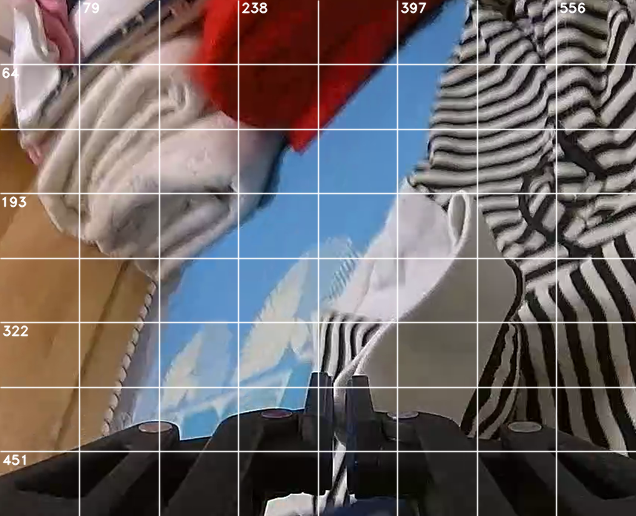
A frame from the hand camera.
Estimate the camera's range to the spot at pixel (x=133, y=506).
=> 7.0 cm
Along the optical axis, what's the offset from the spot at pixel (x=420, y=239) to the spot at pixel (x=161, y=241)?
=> 66.9 cm
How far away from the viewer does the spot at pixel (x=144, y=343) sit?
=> 113.8 cm
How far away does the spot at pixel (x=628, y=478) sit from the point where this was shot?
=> 7.1 cm
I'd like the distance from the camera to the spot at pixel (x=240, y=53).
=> 69.9 cm
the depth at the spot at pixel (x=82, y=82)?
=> 88.1 cm
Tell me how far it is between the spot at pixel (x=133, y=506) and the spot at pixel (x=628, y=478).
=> 7.4 cm
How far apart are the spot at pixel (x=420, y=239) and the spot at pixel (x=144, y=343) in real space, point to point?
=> 87.2 cm
